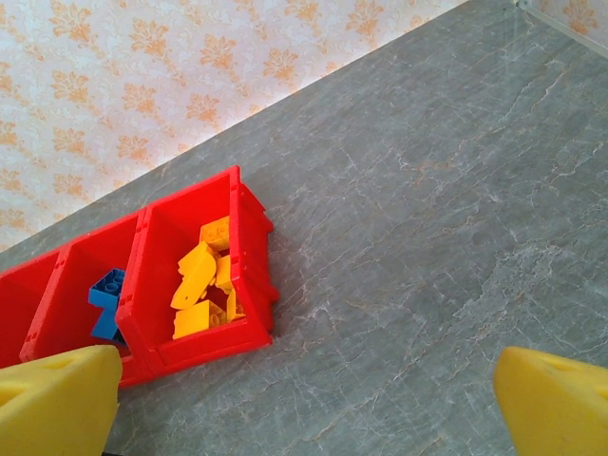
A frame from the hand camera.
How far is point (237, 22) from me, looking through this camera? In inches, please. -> 20.5 in
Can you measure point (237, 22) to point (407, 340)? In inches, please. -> 18.7 in
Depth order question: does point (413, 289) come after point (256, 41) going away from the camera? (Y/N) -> N
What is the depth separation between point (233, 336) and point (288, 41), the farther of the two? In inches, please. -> 9.3 in
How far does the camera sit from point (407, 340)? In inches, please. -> 11.6 in
